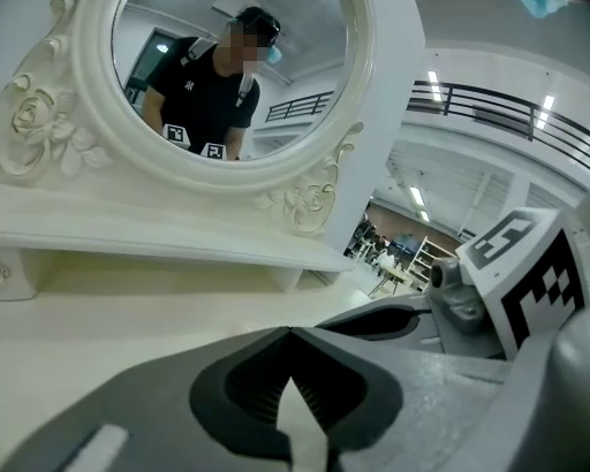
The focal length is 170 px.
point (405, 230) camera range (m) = 4.016
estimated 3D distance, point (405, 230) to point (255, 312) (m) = 4.719
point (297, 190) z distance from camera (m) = 0.363
